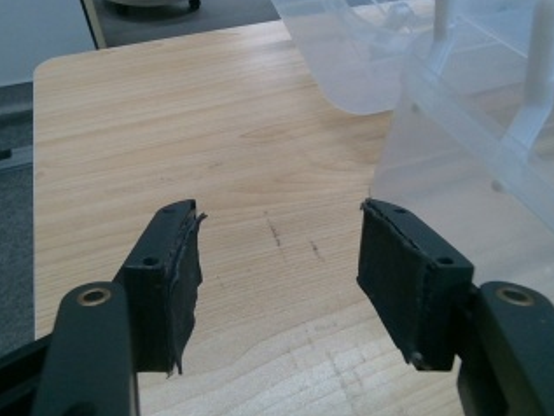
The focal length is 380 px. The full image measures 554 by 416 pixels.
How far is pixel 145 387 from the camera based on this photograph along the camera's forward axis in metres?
0.186

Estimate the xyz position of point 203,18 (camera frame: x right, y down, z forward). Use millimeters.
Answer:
(-340, -873, 1714)

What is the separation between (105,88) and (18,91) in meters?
1.191

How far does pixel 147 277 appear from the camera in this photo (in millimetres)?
71

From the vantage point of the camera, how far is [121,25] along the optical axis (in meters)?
1.639

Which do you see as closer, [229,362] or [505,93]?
[505,93]

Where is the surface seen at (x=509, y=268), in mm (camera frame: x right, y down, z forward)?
(108, 28, 188)

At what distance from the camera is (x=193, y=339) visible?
0.203 m

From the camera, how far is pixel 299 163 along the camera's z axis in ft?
0.968

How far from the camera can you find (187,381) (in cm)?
18.9

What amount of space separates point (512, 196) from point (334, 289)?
4.08 inches

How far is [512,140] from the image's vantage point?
0.162 metres

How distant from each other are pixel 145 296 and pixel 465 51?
185 millimetres

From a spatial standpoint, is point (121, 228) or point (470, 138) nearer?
point (470, 138)

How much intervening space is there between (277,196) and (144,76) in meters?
0.196

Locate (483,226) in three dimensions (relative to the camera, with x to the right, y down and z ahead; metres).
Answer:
(0.098, 0.009, 0.191)

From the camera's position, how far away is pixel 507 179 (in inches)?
6.52

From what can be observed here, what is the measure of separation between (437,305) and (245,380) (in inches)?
5.62

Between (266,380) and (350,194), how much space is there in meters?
0.141

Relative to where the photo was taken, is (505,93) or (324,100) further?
(324,100)

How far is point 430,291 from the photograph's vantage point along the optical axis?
7.7cm

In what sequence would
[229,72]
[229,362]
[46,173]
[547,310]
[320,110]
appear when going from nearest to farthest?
1. [547,310]
2. [229,362]
3. [46,173]
4. [320,110]
5. [229,72]

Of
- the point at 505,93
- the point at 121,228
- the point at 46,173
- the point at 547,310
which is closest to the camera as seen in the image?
the point at 547,310
